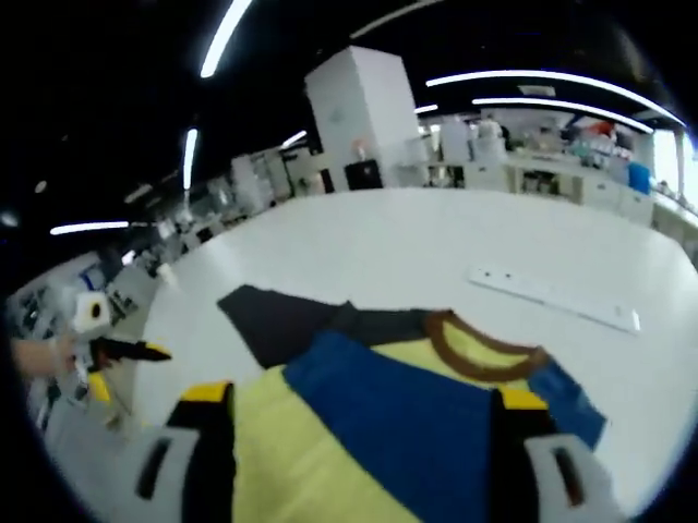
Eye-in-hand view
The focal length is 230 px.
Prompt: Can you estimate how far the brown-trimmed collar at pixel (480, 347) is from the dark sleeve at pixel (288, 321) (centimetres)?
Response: ~26.4 cm

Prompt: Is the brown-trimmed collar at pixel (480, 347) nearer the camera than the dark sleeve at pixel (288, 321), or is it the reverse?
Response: the brown-trimmed collar

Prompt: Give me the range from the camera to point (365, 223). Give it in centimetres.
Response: ~66.2 cm

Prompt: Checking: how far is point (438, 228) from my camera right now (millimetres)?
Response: ~518 mm

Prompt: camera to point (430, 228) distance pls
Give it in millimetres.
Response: ~526 mm

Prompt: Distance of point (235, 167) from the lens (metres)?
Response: ~4.460 m

